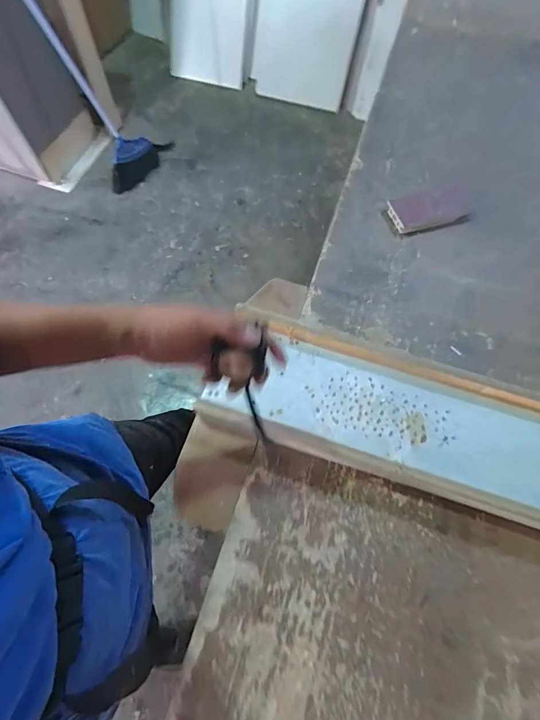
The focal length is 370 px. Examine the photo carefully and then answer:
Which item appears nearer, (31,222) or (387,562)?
(387,562)

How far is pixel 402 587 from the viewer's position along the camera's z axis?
1.573 ft

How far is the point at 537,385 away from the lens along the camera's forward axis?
1.944 feet

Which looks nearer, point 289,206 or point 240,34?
point 289,206

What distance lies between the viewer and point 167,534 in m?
1.20

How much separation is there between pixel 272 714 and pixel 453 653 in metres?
0.23

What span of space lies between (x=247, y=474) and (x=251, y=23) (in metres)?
2.54

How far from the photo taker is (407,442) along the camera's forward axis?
1.766 feet

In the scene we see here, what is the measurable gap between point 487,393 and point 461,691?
379 millimetres

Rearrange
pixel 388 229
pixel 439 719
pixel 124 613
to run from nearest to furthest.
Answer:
pixel 124 613, pixel 439 719, pixel 388 229

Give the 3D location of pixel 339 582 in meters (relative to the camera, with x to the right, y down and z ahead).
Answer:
(0.090, 0.288, 0.477)

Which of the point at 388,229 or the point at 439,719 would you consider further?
the point at 388,229

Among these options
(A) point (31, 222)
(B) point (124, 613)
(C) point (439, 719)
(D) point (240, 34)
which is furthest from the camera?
(D) point (240, 34)

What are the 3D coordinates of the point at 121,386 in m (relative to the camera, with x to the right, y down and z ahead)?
(-0.551, 0.099, 1.363)

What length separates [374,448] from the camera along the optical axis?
1.749 ft

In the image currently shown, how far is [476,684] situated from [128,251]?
5.728 feet

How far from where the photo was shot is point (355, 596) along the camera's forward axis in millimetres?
475

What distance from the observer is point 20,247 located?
1.68 meters

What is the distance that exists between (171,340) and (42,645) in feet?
0.82

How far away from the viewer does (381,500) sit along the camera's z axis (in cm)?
52.0

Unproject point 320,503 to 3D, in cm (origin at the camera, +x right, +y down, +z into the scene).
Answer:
(7.2, 20.3, 52.2)

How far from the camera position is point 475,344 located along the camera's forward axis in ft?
2.04

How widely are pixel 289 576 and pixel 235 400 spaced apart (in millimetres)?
249
